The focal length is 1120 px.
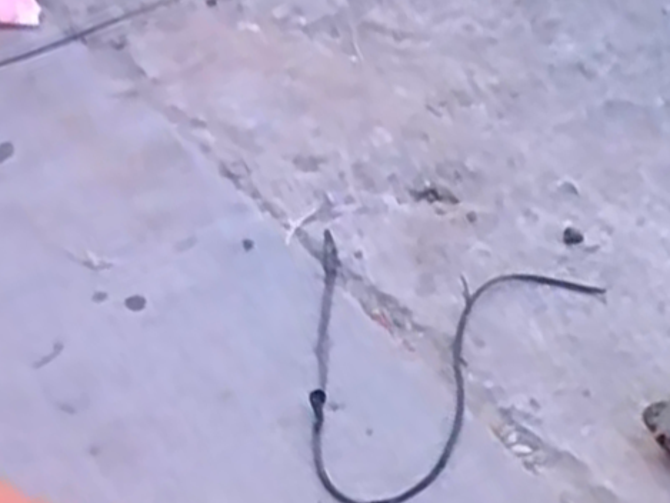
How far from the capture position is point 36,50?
121.3 centimetres

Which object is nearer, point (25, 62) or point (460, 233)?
point (460, 233)

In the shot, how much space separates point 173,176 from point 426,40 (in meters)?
0.332

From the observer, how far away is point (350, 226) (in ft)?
3.450

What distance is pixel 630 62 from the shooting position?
1.242 m

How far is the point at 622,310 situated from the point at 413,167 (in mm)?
261

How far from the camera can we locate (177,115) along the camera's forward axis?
3.667 ft

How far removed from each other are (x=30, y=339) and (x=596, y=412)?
47.1 cm

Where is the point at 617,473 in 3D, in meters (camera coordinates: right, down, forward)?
(0.226, 0.178, 0.874)

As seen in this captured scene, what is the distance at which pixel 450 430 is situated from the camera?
89.5 centimetres

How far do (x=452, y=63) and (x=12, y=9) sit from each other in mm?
467

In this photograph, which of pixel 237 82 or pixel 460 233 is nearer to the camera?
pixel 460 233

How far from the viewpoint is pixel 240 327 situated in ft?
3.184

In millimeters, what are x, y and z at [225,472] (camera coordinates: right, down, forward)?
(-85, 172, 879)

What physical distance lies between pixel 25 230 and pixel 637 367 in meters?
0.556

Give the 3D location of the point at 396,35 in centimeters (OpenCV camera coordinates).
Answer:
(6.7, -23.4, 122.4)

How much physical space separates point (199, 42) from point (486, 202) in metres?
0.367

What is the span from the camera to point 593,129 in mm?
1175

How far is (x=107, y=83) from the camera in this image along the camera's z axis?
1.167m

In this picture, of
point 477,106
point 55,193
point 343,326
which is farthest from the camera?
point 477,106

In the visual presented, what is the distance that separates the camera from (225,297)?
0.993 meters

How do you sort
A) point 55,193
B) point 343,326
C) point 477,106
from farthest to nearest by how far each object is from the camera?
point 477,106 > point 55,193 > point 343,326

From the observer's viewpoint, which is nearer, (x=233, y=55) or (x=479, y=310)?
(x=479, y=310)
